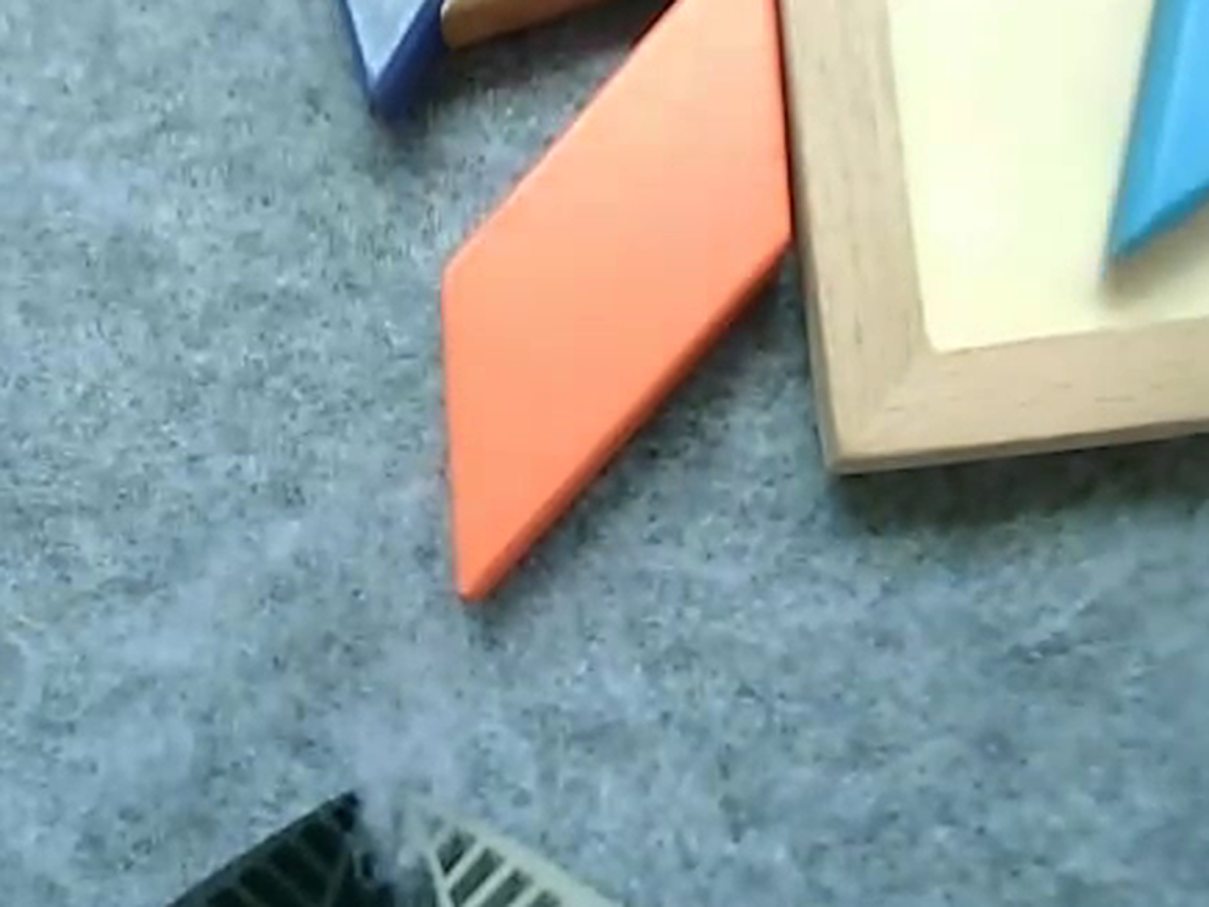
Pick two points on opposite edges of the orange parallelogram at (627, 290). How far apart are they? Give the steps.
Physical span ~ 2.6 cm
Opposite edges: (514, 193), (703, 356)
Span in the image = sqrt((703 - 514)**2 + (356 - 193)**2) = 250 px
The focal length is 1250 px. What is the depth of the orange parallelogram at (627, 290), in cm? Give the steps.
Depth = focal length * physical span / span in the image = 1250 * 2.6 / 250 = 13.0 cm
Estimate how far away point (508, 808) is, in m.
0.134
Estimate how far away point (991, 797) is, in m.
0.127
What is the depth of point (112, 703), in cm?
14.1
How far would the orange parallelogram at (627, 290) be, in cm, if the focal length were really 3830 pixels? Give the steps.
Depth = focal length * physical span / span in the image = 3830 * 2.6 / 250 = 39.8 cm
